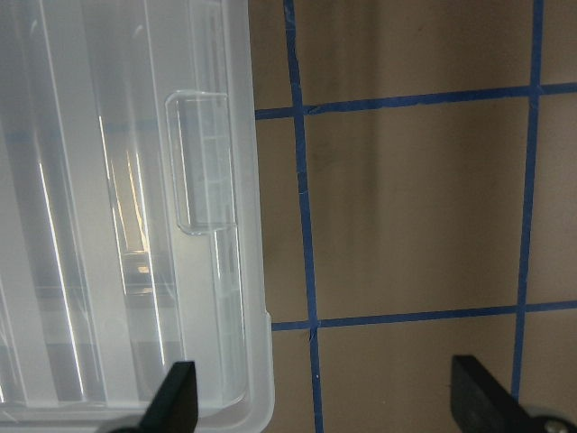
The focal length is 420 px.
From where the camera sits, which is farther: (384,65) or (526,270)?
(526,270)

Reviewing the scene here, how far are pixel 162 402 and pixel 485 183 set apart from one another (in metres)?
0.409

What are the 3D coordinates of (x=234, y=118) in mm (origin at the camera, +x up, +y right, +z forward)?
(59, -37, 260)

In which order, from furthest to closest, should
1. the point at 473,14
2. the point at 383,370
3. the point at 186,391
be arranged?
the point at 383,370 → the point at 473,14 → the point at 186,391

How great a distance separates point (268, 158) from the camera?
430mm

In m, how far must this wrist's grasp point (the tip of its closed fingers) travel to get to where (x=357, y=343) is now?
0.342

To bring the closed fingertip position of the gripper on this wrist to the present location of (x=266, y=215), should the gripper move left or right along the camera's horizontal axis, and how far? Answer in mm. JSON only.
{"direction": "left", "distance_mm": 40}

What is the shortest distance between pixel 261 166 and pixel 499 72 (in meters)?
0.254

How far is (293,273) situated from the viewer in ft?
1.516

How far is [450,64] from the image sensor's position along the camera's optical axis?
409mm

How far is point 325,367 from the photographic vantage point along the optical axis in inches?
19.34

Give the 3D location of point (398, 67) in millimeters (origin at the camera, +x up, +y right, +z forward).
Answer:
(144, 102, 410)

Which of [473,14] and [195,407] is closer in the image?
[195,407]

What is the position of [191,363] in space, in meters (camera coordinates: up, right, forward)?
(-0.050, -0.034, 0.140)

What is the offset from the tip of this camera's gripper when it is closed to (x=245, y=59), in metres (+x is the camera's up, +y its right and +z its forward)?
(0.155, -0.041, 0.098)

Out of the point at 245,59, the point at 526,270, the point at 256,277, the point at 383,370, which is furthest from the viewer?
the point at 383,370

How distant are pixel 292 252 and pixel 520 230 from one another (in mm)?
248

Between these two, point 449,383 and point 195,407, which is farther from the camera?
point 449,383

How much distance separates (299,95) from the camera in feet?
1.363

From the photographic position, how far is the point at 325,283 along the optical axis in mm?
465

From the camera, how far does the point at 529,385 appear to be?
0.498 metres

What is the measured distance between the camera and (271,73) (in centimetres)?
41.0

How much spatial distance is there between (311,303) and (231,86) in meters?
0.285

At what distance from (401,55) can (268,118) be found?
0.474 ft

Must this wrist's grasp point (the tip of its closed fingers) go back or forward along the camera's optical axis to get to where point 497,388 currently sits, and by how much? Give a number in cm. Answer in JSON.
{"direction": "back", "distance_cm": 3.8}

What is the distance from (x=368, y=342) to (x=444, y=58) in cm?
31.7

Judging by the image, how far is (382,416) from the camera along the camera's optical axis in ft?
1.667
